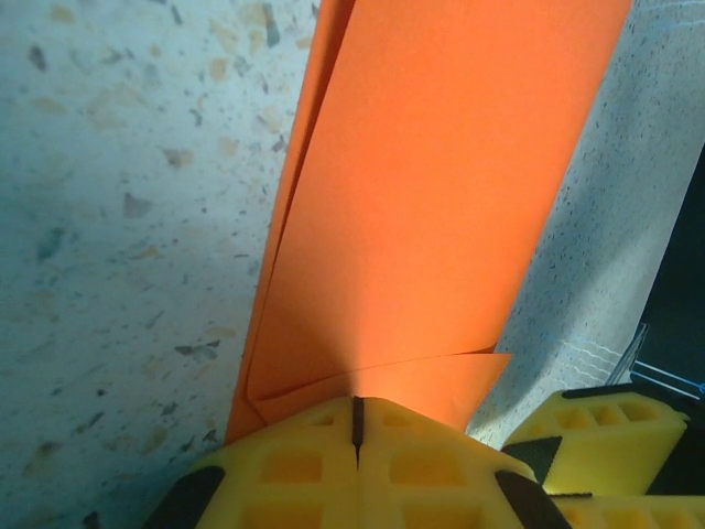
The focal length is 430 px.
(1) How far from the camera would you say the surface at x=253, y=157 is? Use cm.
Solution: It's roughly 5.7 cm from the lens.
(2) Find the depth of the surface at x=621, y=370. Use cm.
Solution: The depth is 52.3 cm.
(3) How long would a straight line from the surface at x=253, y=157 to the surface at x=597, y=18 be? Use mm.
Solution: About 123 mm apart.
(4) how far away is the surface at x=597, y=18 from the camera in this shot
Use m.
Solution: About 0.125 m from the camera.
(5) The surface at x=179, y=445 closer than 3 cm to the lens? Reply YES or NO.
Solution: NO
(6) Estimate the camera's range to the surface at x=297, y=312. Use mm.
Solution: Close to 73 mm.
